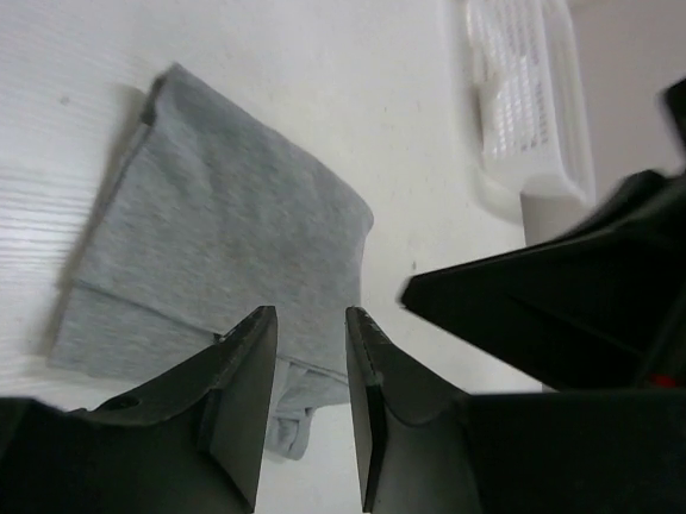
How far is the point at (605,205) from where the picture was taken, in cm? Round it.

20 cm

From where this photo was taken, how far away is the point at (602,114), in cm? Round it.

78 cm

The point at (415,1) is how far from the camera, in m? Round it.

0.56 m

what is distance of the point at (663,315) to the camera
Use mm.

154 mm

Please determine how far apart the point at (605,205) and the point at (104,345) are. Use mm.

232 mm

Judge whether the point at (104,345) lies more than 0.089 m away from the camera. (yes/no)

yes

